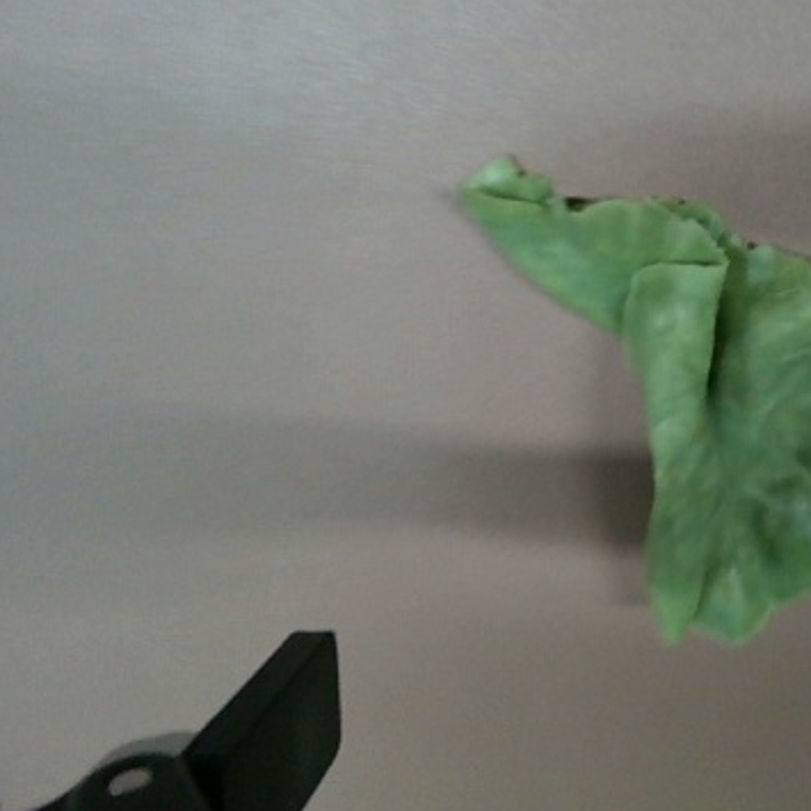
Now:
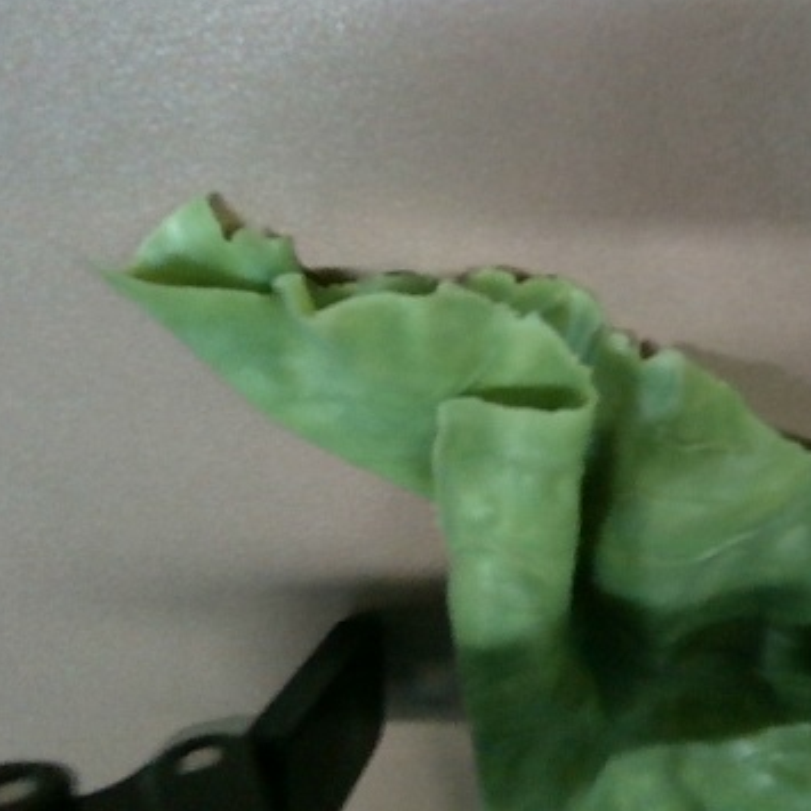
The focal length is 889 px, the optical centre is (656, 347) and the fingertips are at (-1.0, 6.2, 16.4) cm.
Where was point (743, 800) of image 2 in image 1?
[800, 542]
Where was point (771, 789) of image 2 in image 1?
out of view
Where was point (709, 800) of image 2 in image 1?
[778, 541]
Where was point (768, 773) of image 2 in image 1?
out of view
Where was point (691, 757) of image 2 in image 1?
[770, 509]
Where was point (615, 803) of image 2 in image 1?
[723, 536]
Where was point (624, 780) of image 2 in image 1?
[729, 521]
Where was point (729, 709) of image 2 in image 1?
[795, 479]
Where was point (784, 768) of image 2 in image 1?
out of view
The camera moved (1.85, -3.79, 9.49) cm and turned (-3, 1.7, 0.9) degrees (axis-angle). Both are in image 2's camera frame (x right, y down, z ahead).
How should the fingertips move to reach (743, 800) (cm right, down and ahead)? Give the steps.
In image 1: (800, 542)
Lens distortion: small
Without the rotation = (800, 542) rotated by (3, -1.7, -0.9) degrees = (774, 491)
Parallax in y = 491 − 800 = -309 px
Pixels from centre = 491 − 347 = 144 px
Depth = (focal length × move down − pixels from centre × move ahead) / parallax = (889 × (-3.79) − 144 × 9.49) / (-309) = (-3369.31 − 1366.56) / (-309) = -4735.87 / (-309) = 15.3 cm
Right of the camera = (x − centre x) × depth / focal length = (743 − 656) × 15.3 / 889 = 1.5 cm
Down from the camera = (y − centre y) × depth / focal length = (800 − 347) × 15.3 / 889 = 7.8 cm
Offset = (right, down, depth) − fingertips = (1.5, 7.8, 15.3) − (-1.0, 6.2, 16.4) = (2.5, 1.6, -1.1) cm
Is that point where the fingertips would close? maybe
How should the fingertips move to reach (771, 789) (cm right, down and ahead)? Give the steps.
In image 1: out of view, so can't triangulate
Estimated depth ≈ 14.9 cm
Right of the camera = (x − centre x) × depth / focal length = (771 − 656) × 14.9 / 889 = 1.9 cm
Down from the camera = (y − centre y) × depth / focal length = (789 − 347) × 14.9 / 889 = 7.4 cm
Offset = (right, down, depth) − fingertips = (1.9, 7.4, 14.9) − (-1.0, 6.2, 16.4) = (2.9, 1.2, -1.5) cm
Is that point where the fingertips would close? maybe
